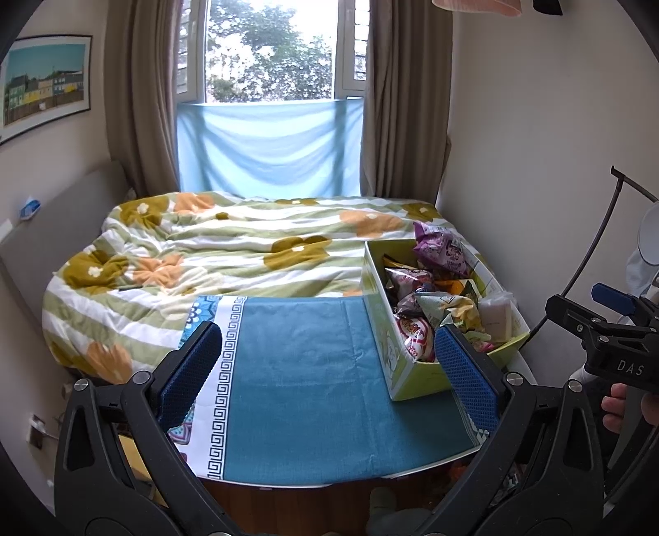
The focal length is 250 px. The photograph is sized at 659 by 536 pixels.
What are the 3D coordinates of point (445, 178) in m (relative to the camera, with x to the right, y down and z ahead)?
(0.777, -0.497, 1.515)

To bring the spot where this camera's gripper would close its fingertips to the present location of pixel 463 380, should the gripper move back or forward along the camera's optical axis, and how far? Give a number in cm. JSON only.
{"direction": "back", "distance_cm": 4.6}

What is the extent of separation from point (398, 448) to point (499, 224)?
1.124m

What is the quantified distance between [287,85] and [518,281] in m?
1.696

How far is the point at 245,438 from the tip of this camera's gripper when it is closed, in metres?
0.337

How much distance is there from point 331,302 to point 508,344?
389 millimetres

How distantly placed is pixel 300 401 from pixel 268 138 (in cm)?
154.9

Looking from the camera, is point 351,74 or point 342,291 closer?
point 342,291

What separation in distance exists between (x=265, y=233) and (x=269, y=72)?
3.523 ft

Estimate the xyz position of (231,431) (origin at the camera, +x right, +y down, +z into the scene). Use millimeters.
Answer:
(-158, 286, 313)

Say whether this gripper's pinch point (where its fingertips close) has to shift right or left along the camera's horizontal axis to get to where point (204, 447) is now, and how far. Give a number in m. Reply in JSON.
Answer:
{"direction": "left", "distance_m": 0.198}

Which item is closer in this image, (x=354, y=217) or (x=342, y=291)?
(x=342, y=291)

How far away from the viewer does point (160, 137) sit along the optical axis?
115.2 cm

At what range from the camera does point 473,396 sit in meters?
0.073

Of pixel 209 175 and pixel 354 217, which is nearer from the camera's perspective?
pixel 354 217

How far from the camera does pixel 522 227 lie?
0.874 meters

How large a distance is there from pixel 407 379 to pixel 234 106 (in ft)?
5.530

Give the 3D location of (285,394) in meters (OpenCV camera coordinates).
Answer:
(-0.074, 0.241, 0.382)

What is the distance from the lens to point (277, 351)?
45.6cm

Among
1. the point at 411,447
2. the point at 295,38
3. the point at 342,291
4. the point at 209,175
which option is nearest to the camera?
the point at 411,447

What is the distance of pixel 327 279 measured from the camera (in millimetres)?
885

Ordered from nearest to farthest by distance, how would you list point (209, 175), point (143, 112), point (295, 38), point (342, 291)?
1. point (342, 291)
2. point (143, 112)
3. point (295, 38)
4. point (209, 175)

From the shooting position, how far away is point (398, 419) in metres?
0.342

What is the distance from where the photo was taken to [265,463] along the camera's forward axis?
0.899ft

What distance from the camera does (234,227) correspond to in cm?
112.4

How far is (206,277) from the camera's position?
89.0 cm

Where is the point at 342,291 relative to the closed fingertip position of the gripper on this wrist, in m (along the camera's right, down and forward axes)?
(0.045, 0.094, 0.721)
